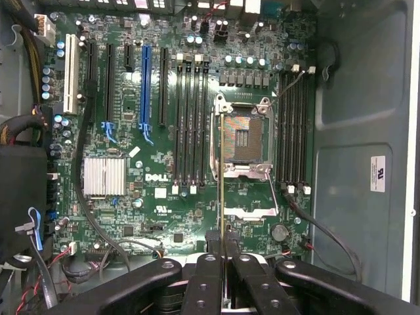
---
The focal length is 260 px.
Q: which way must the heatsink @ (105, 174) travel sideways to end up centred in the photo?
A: Right.
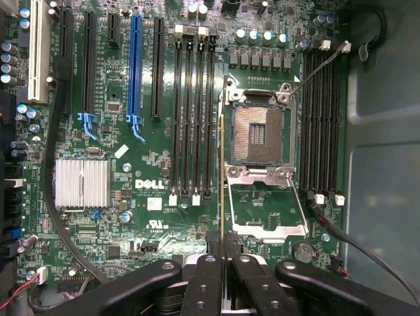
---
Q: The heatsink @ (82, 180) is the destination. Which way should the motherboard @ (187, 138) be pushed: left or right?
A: Left.
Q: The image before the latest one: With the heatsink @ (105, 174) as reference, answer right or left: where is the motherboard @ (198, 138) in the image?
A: Right.
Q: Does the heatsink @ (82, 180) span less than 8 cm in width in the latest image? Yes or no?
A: Yes.
